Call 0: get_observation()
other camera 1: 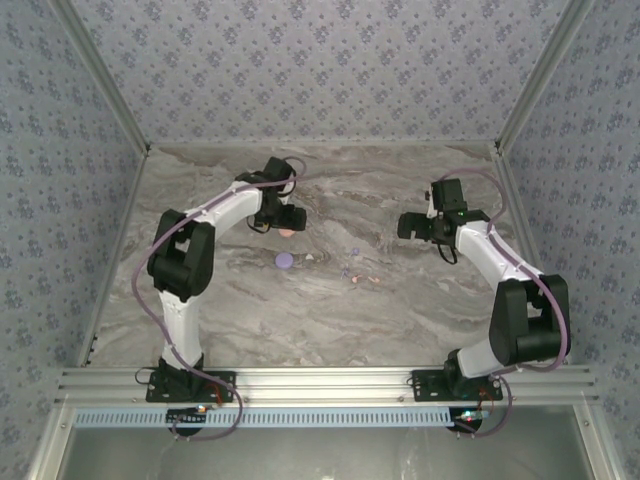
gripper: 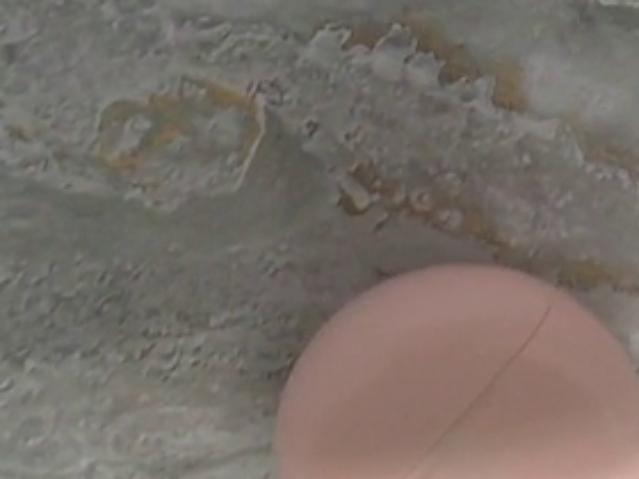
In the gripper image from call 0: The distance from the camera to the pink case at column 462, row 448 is twelve centimetres.
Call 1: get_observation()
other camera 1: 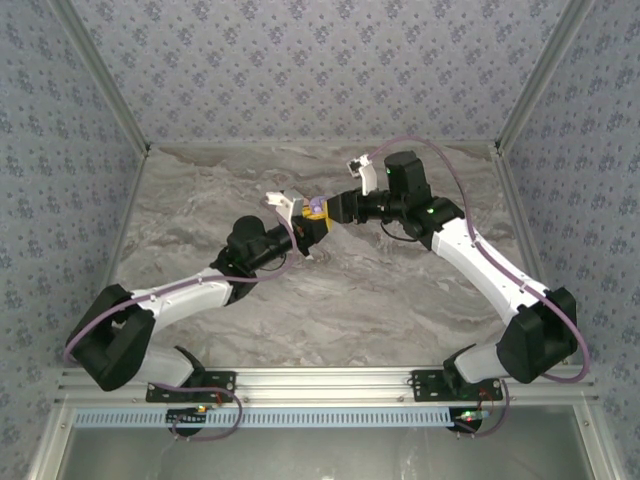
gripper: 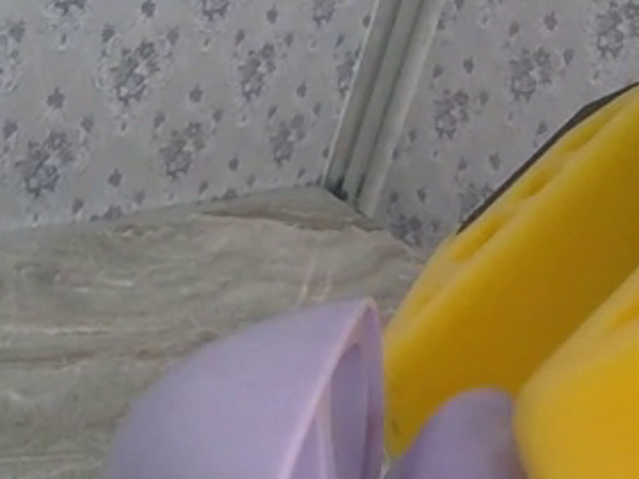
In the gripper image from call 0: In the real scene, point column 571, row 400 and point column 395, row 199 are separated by four centimetres, point to point.
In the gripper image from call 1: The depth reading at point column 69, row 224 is sixty-six centimetres.
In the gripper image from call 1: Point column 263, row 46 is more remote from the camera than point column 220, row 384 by sixty-seven centimetres.
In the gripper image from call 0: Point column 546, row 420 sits twelve centimetres from the camera.
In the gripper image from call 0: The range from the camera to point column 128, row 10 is thirteen centimetres.
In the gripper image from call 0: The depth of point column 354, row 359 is twelve centimetres.
